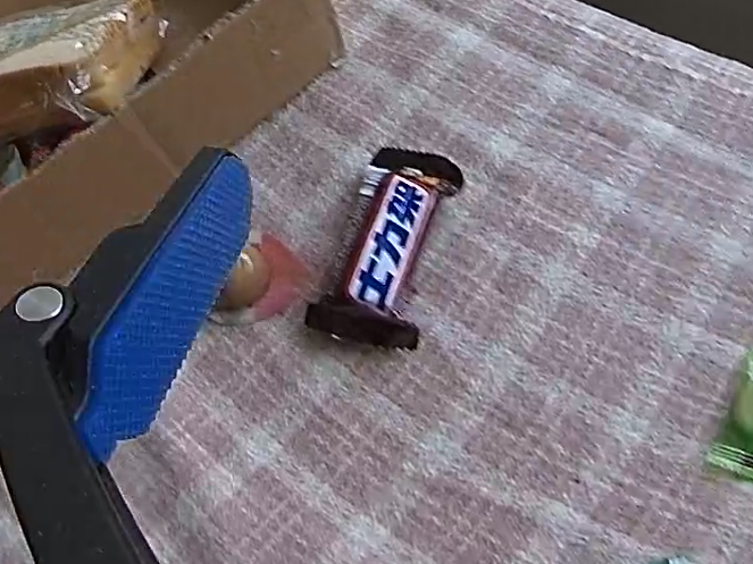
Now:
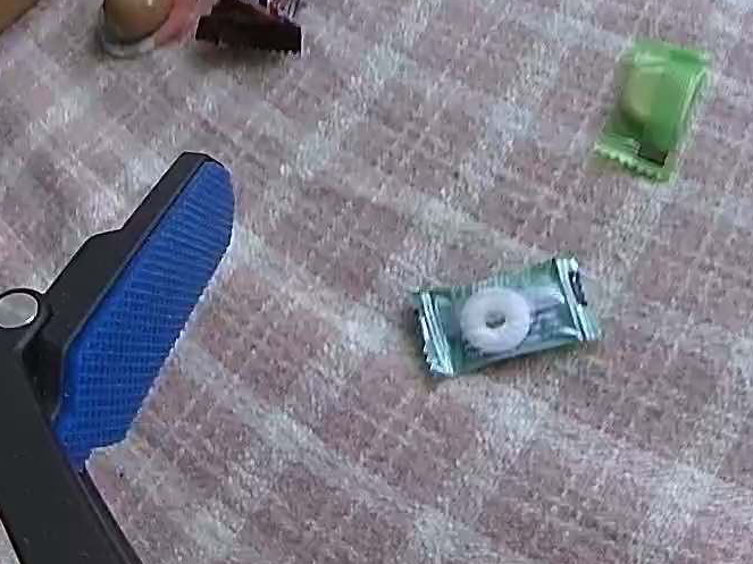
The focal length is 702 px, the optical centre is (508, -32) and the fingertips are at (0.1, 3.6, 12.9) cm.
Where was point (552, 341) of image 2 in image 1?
out of view
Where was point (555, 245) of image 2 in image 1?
[667, 543]
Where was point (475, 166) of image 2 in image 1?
[595, 472]
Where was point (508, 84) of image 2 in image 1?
[626, 393]
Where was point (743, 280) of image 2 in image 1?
out of view
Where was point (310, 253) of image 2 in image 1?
[436, 545]
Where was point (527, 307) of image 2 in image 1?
out of view
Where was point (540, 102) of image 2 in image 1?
[656, 411]
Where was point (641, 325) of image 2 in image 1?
out of view
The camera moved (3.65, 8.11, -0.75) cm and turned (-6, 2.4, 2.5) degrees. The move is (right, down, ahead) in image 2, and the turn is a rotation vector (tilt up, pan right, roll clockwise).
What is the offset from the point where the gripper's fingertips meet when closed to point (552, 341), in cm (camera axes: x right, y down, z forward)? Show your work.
Same point in image 1: out of view, so can't triangulate
Estimated depth ≈ 16.3 cm
Right of the camera ≈ 1.1 cm
Down from the camera ≈ 9.7 cm
From the fingertips = (right, down, depth) − fingertips = (1.1, 9.7, 16.3) − (0.1, 3.6, 12.9) = (1.0, 6.1, 3.4) cm
Would the fingertips close on that exact spot? no
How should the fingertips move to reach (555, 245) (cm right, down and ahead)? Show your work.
Same point in image 1: (667, 543)
Lens distortion: too large to triangulate
Estimated depth ≈ 18.6 cm
Right of the camera ≈ 1.3 cm
Down from the camera ≈ 7.8 cm
From the fingertips = (right, down, depth) − fingertips = (1.3, 7.8, 18.6) − (0.1, 3.6, 12.9) = (1.2, 4.2, 5.7) cm
Would the fingertips close on that exact spot? no
